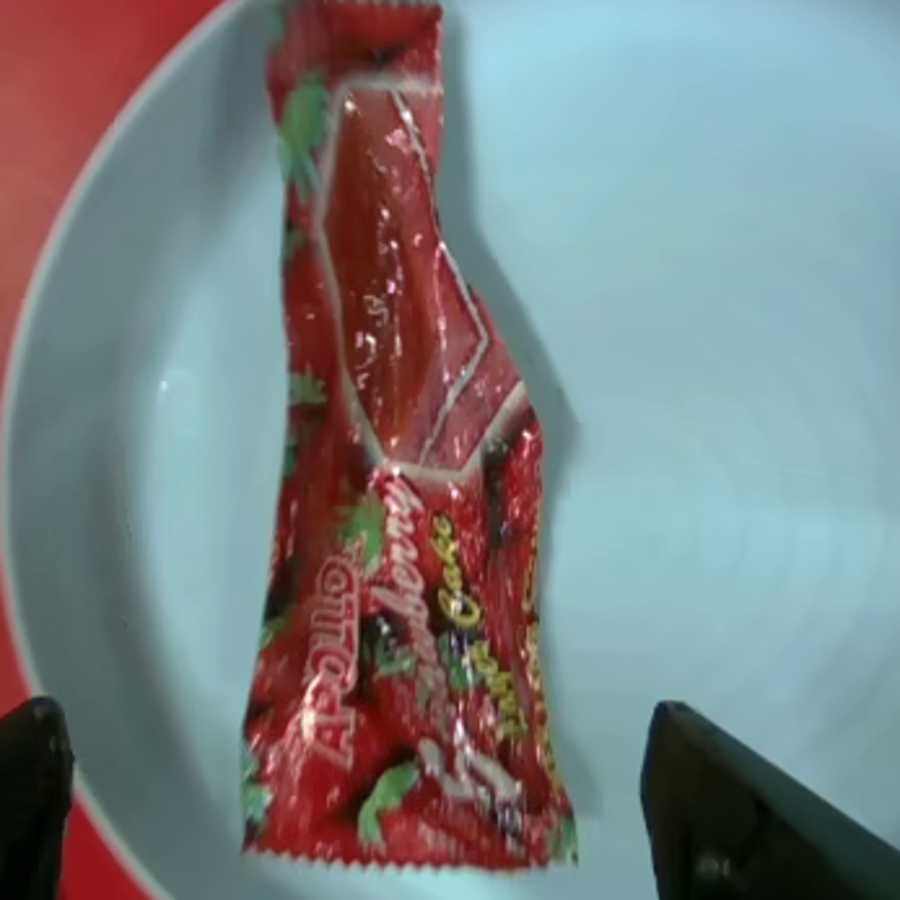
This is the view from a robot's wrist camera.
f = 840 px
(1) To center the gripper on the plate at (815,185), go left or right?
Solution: Right.
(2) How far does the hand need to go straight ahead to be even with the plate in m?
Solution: Around 0.055 meters.
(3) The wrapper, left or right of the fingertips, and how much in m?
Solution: 0.007 meters to the right.
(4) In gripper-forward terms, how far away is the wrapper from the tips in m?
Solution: Around 0.029 meters.
